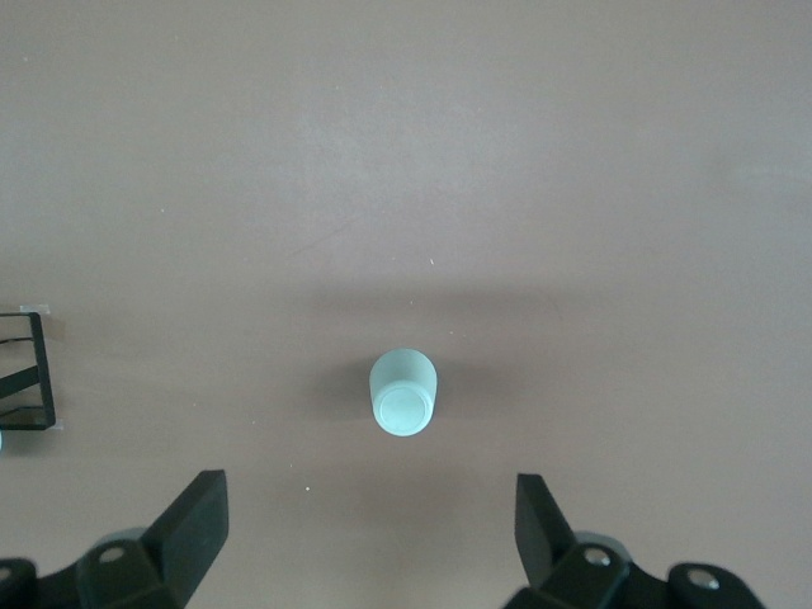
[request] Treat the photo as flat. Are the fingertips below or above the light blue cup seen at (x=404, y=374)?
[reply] below
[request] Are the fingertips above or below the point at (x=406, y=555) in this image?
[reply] above
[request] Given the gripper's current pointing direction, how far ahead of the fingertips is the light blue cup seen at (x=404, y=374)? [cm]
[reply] about 30.6 centimetres
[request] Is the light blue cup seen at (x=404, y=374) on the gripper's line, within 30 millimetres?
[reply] no
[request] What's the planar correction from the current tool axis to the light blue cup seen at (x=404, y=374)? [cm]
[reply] right: 0.9 centimetres; down: 4.2 centimetres
